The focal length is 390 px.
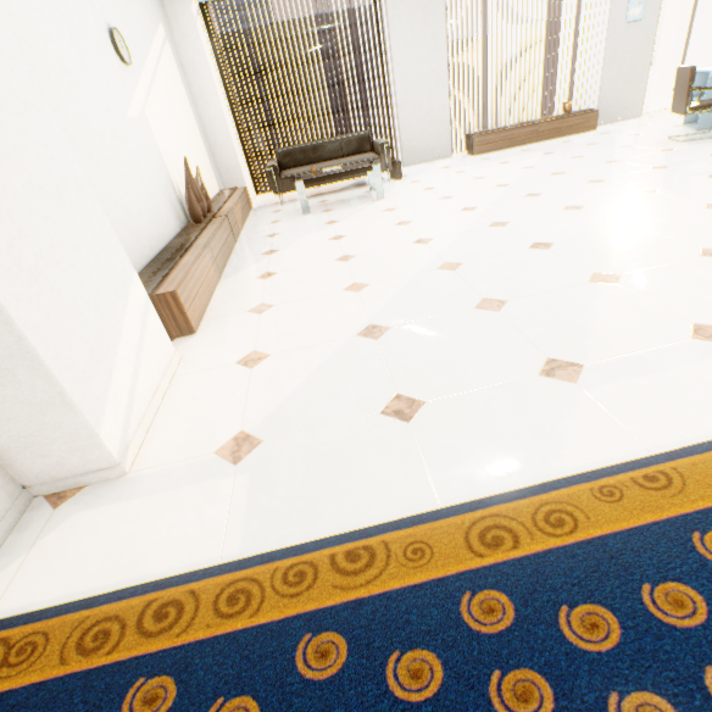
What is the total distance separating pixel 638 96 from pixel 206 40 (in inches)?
320

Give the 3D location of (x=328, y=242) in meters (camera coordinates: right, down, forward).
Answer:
(-0.29, -1.23, 4.22)

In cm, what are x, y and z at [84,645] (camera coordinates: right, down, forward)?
(-78, 83, 114)

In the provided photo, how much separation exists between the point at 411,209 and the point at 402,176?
2.52 m

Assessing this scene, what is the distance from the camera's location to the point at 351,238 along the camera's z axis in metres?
4.18

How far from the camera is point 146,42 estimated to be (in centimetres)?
466

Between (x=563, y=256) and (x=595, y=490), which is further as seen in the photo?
(x=563, y=256)

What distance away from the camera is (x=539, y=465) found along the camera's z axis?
1.37 meters

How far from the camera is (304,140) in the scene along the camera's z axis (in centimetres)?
5679

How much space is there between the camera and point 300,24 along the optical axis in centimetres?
5011

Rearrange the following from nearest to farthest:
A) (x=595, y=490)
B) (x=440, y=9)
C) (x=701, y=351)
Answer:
(x=595, y=490)
(x=701, y=351)
(x=440, y=9)

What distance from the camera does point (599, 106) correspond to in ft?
25.0

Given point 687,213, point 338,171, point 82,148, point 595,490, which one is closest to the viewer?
point 595,490

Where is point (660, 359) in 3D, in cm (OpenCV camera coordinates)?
(136, 1, 171)

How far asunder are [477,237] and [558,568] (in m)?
3.00

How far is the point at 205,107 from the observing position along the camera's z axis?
21.0 ft

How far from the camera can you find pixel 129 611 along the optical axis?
1199 mm

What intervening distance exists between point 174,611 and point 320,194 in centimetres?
667

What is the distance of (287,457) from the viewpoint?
64.2 inches

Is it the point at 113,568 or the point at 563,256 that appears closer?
the point at 113,568

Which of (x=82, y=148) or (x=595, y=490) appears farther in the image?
(x=82, y=148)

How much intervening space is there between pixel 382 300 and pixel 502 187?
10.7 feet

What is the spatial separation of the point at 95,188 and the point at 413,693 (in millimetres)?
3371
